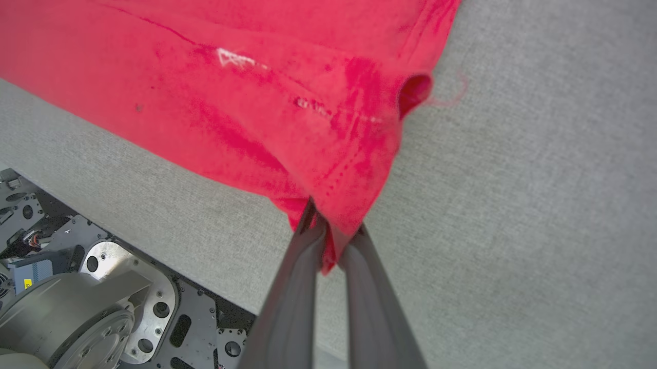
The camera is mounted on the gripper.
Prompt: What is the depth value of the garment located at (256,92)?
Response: 139 millimeters

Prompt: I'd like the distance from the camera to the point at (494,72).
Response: 131 millimeters

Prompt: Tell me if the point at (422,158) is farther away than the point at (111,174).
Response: no

